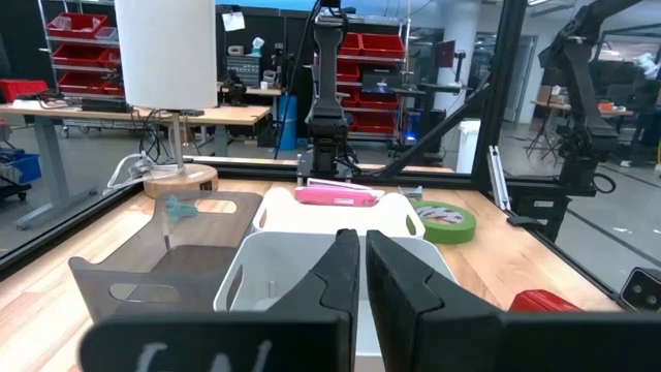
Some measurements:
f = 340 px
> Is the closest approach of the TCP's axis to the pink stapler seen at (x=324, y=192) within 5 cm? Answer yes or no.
No.
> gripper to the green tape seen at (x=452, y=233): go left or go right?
Right.
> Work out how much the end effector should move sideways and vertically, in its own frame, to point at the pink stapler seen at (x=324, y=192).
0.024 m to the left, 0.119 m down.
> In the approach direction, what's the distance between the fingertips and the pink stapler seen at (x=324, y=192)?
~0.370 m.
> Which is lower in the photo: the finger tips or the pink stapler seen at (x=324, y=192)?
The finger tips.
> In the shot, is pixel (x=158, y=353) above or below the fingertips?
Below.
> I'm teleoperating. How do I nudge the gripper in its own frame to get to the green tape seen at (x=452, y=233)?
0.174 m to the right, 0.184 m down, 0.367 m forward.
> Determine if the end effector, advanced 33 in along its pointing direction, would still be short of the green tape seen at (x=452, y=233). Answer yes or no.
No.
